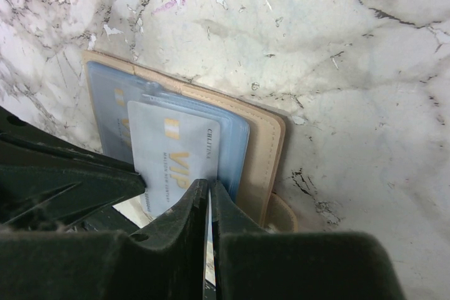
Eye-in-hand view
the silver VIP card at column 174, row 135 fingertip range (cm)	3.3
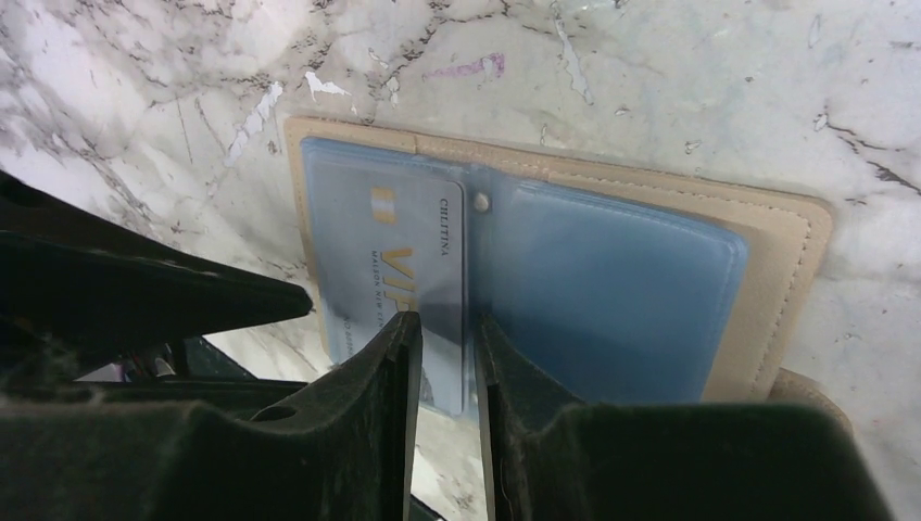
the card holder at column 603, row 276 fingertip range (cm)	5.4
